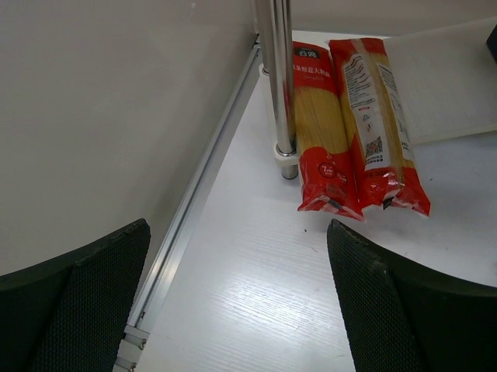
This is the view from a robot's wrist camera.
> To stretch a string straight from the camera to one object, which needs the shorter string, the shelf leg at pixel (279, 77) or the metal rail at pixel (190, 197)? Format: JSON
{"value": "the shelf leg"}
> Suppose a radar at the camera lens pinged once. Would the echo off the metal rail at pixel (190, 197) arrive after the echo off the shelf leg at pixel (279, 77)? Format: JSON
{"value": "yes"}
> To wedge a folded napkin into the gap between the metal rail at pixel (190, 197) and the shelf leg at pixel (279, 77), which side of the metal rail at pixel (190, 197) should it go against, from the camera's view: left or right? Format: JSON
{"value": "right"}
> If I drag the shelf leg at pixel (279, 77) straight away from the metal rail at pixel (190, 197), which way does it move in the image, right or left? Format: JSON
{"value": "right"}
